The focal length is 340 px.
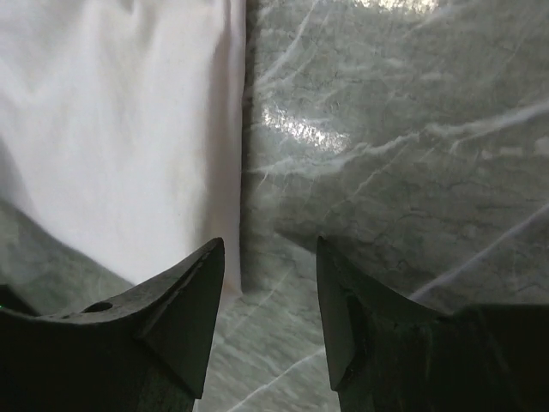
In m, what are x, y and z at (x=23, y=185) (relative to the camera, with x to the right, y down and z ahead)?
(-0.184, -0.013, 0.238)

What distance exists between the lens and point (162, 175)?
0.161m

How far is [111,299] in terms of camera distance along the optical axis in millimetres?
83

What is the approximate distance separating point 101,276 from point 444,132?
29.0 cm

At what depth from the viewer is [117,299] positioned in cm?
8.4

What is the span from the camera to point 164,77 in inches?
5.61

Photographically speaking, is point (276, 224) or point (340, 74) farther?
point (276, 224)

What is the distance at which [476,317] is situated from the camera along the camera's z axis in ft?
0.108

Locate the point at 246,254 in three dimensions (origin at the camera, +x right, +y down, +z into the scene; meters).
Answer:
(-0.018, 0.027, 0.179)

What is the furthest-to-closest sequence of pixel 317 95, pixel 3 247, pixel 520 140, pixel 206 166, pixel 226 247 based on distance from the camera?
pixel 3 247
pixel 226 247
pixel 206 166
pixel 317 95
pixel 520 140

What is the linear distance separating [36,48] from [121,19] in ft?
0.241

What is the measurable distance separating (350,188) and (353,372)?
75mm

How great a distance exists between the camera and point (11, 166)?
237 millimetres

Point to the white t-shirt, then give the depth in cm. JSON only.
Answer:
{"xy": [111, 130], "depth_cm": 17.1}

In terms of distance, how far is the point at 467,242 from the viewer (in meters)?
0.117

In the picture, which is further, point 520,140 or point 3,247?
point 3,247

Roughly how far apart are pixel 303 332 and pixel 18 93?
0.724 ft

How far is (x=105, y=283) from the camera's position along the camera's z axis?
11.45 inches
